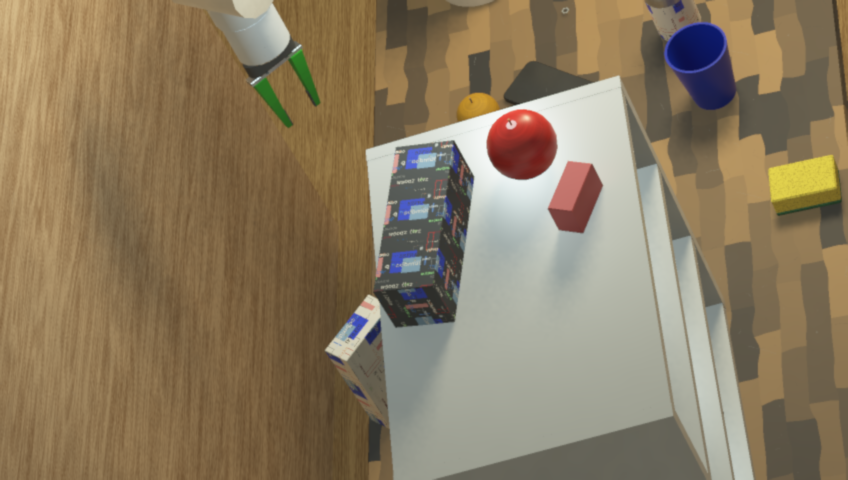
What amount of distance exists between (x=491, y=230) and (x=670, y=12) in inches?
29.01

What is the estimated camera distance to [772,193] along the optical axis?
3.703m

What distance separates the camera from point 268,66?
378.7cm

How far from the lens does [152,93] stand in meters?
4.084

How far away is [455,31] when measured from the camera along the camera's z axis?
4.106 m

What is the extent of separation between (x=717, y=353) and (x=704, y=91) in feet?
1.305

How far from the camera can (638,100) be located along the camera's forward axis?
391.5cm

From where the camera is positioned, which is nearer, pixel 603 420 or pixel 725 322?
pixel 603 420

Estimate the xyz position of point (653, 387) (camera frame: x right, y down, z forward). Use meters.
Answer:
(0.242, 0.156, 3.057)

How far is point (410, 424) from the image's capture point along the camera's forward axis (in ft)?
10.298

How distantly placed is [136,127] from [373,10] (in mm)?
1124

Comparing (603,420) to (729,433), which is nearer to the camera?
(603,420)

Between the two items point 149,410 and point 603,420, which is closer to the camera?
point 603,420

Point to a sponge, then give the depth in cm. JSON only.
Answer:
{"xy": [805, 185], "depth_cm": 369.2}

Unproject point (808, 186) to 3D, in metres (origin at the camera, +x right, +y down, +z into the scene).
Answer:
(0.490, -0.068, 3.689)

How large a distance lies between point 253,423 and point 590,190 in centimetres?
113.0

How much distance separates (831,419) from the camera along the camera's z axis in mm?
3516

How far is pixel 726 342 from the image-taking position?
11.854 ft

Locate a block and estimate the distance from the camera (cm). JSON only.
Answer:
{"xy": [575, 197], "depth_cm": 318.6}
